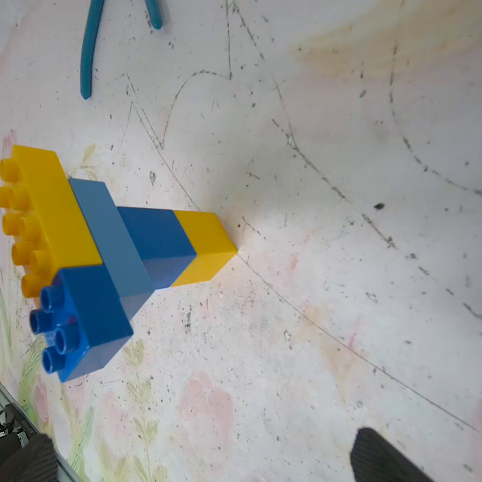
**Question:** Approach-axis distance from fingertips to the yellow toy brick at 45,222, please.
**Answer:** ~58 mm

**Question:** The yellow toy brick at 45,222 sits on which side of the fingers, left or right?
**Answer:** left

